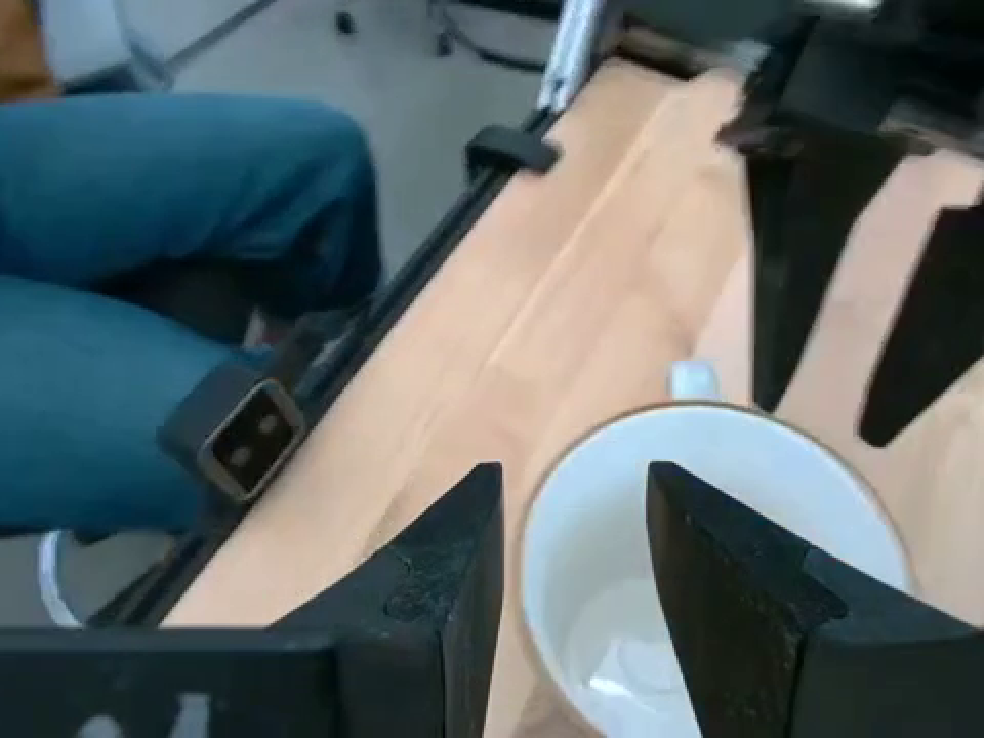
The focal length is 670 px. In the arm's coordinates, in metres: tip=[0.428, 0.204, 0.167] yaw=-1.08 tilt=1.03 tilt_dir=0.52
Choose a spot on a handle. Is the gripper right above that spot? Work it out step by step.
Handle: pixel (700, 376)
Spot straight below the gripper: (571, 711)
Gap right in the picture ≈ 0.069 m
Gap up in the picture ≈ 0.150 m
Picture right, in the arm's axes = (cos(yaw), sin(yaw)) = (cos(-1.08), sin(-1.08)) = (0.471, -0.882)
Picture up, in the arm's axes = (-sin(yaw), cos(yaw)) = (0.882, 0.471)
Move = gap right × picture right + gap up × picture up = 0.069 × (0.471, -0.882) + 0.150 × (0.882, 0.471) = (0.165, 0.010) m
Goal = tip + move = (0.428, 0.204) + (0.165, 0.010) = (0.593, 0.214) m
Length of the move = √(0.165² + 0.010²) = 0.165 m
Lined up (within 0.02 m)? 0.165 ≥ 0.02, so no
